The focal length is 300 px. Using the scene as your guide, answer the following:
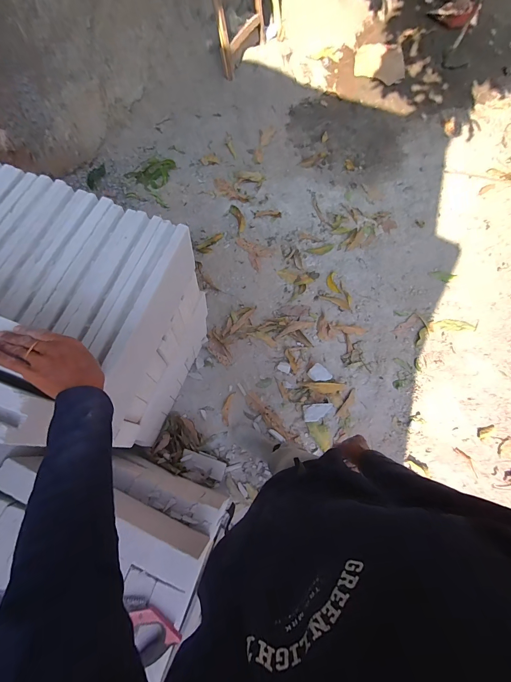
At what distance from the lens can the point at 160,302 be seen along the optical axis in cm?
81.2

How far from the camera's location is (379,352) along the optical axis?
1597 mm

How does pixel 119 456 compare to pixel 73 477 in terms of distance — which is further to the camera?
pixel 119 456

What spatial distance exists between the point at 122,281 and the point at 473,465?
168.1 cm

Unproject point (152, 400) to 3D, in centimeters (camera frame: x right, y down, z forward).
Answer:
(-35.5, 20.5, 104.8)

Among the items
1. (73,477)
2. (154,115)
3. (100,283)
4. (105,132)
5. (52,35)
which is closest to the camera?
(73,477)

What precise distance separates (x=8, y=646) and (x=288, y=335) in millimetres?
1430

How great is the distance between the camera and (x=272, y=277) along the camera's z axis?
1770mm

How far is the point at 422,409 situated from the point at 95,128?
2463 millimetres

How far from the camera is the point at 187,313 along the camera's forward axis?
3.429 feet

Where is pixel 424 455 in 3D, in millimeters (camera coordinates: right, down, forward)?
(801, 541, 1434)

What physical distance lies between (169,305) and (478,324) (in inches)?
65.71

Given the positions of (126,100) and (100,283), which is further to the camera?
(126,100)

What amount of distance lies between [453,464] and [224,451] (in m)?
1.083

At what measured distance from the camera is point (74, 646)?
0.870ft

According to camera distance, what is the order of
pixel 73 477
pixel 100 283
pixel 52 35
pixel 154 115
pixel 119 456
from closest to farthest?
pixel 73 477 < pixel 100 283 < pixel 119 456 < pixel 52 35 < pixel 154 115

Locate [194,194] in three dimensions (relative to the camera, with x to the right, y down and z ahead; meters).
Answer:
(-0.392, -0.936, 1.931)

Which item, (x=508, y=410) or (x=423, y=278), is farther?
(x=423, y=278)

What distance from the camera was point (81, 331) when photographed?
696 millimetres

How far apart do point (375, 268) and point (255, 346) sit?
2.979 feet

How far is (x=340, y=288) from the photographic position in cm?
173.2

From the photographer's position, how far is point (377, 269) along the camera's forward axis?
182.7 cm

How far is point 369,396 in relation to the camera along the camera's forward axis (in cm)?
151.0
